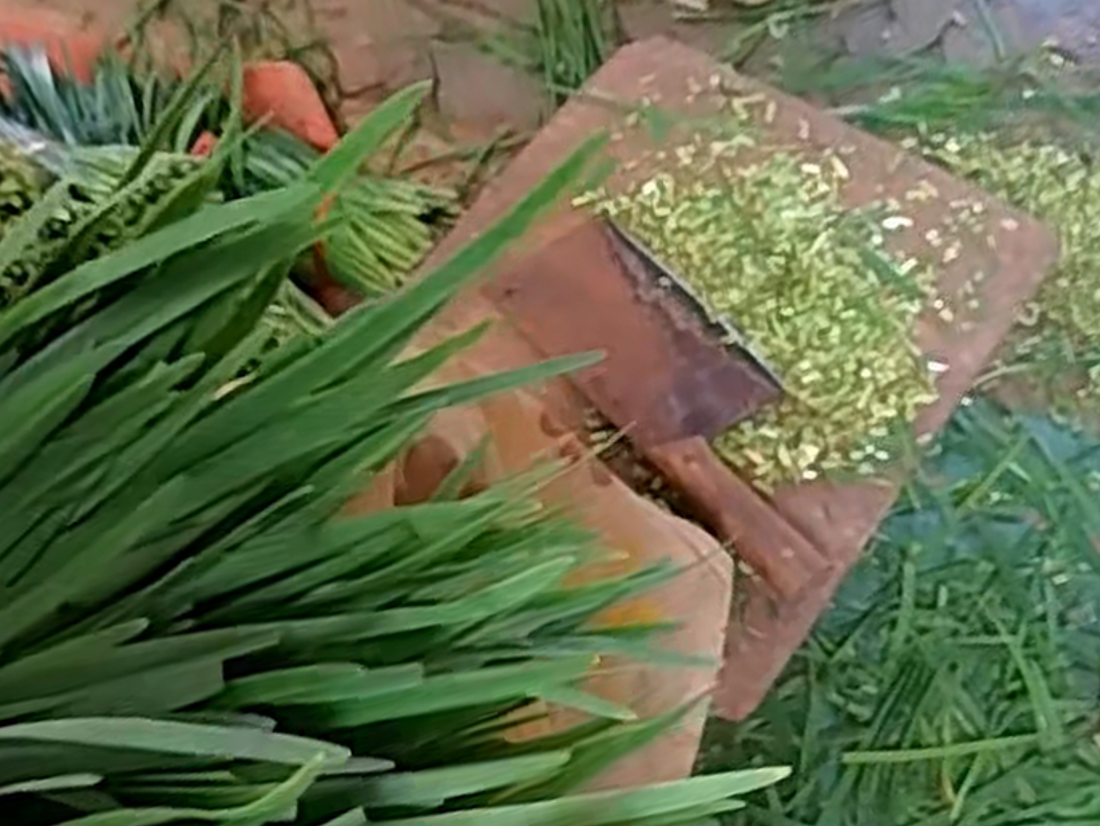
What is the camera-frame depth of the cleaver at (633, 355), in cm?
73.1
